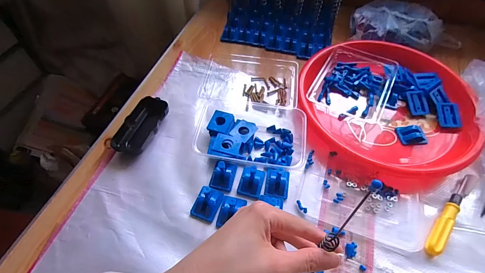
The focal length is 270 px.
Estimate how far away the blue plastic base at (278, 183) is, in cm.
38.6
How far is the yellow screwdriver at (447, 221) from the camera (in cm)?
36.3
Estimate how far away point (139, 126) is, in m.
0.423
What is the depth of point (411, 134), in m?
0.429
